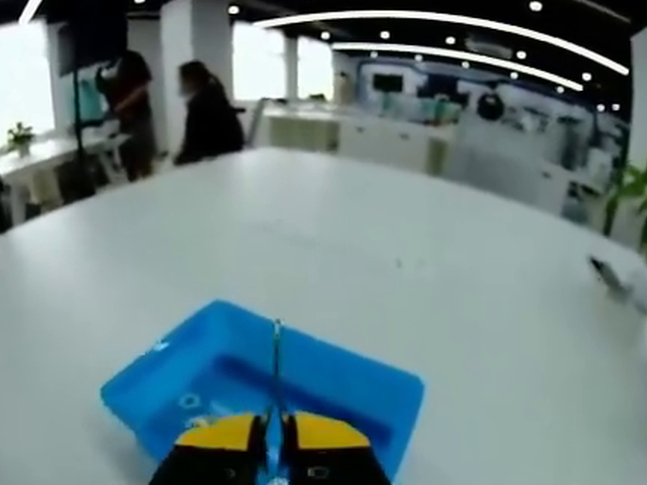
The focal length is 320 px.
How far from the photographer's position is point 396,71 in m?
4.935

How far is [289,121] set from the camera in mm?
3341

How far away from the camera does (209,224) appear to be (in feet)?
1.638

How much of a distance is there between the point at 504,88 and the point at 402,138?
3291 mm

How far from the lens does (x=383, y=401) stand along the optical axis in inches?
7.79

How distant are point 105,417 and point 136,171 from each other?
250.6cm

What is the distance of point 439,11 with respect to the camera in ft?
11.345

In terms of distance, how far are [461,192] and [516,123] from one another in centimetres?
462.1

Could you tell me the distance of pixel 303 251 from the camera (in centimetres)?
44.0

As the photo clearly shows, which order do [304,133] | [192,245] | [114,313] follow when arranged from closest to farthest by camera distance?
[114,313] → [192,245] → [304,133]

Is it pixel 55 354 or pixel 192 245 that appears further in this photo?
pixel 192 245

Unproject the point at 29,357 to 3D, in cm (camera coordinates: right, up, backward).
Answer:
(-28.2, -11.2, -19.9)

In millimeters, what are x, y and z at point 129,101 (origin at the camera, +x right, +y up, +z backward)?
(-1374, 1067, -1874)

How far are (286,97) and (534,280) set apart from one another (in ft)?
18.884

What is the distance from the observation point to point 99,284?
1.057ft

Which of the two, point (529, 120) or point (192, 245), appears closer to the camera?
point (192, 245)

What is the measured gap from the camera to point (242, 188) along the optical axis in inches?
26.78

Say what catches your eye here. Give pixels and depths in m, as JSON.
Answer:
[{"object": "washer", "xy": [188, 401], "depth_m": 0.204}, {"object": "open blue container", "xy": [380, 401], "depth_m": 0.199}, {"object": "white bench", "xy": [387, 251], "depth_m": 0.459}]
